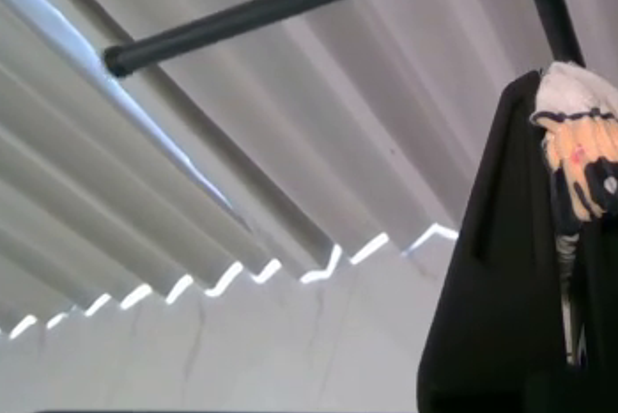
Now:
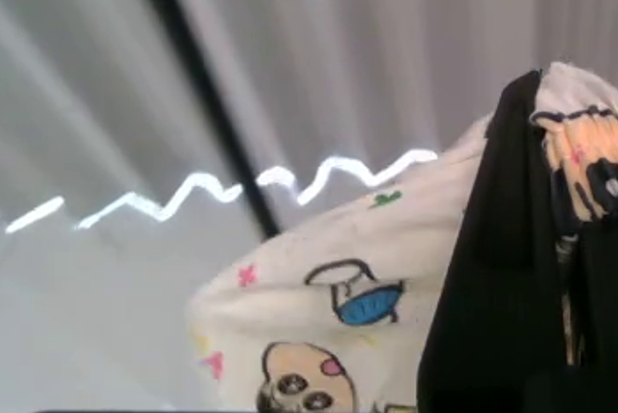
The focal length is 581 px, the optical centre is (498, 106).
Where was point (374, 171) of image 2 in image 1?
out of view
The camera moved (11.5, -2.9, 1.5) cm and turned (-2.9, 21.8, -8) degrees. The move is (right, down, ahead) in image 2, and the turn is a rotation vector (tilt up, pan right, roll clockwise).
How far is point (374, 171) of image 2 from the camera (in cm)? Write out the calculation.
Match in image 1: out of view, so can't triangulate
Estimated depth ≈ 153.0 cm
